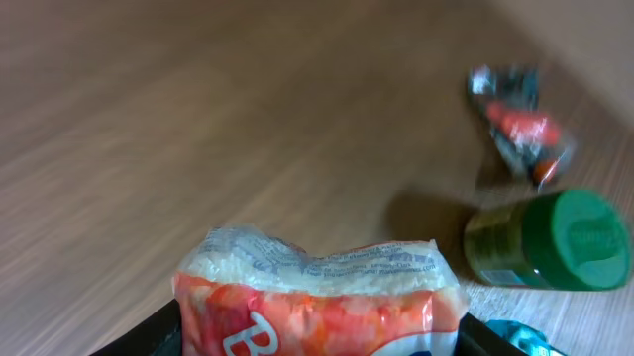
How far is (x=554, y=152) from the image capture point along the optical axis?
289mm

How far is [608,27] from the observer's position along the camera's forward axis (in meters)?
0.353

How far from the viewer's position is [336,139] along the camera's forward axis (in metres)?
0.267

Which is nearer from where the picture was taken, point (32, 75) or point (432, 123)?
point (32, 75)

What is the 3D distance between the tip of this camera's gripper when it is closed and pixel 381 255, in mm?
30

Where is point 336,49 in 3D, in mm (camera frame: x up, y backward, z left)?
(117, -294, -21)

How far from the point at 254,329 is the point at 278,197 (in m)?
0.177

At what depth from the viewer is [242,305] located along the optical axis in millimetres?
65

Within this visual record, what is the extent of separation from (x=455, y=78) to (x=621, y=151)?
21.2 centimetres

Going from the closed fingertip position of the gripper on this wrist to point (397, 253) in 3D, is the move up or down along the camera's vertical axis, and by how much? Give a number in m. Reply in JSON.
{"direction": "up", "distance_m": 0.017}

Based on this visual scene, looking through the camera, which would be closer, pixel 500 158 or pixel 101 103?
pixel 101 103

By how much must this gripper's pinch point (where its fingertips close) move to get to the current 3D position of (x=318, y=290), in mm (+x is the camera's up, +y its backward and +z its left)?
(11, 27, -1)

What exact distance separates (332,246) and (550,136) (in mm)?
233

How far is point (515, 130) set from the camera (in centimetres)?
29.7

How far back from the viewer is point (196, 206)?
22.4 centimetres

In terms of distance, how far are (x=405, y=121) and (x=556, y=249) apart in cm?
15.0

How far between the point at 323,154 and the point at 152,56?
0.154 m

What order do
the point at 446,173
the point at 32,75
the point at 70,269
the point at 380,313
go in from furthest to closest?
1. the point at 446,173
2. the point at 32,75
3. the point at 70,269
4. the point at 380,313

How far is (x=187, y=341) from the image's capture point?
0.233 ft

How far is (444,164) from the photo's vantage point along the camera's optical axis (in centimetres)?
28.6

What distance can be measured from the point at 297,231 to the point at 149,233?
0.100 meters

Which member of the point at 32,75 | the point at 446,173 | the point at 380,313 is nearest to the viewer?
the point at 380,313

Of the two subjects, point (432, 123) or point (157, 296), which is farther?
point (432, 123)

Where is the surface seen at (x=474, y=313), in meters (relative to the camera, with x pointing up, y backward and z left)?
(-0.108, -0.252, -0.126)

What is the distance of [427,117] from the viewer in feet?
0.975

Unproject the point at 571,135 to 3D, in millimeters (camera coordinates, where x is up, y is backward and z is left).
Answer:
(44, -338, -274)

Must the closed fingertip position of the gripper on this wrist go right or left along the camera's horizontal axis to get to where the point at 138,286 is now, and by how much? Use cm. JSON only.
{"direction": "left", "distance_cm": 11.1}
